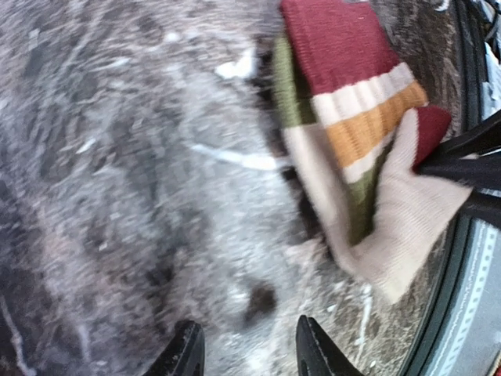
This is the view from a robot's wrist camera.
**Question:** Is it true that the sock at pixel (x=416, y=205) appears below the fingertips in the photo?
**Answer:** No.

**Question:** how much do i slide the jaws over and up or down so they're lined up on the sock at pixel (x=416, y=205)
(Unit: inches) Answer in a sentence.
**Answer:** To center the sock at pixel (x=416, y=205) on the tool axis, the gripper moves 2.6in to the right and 1.8in up.

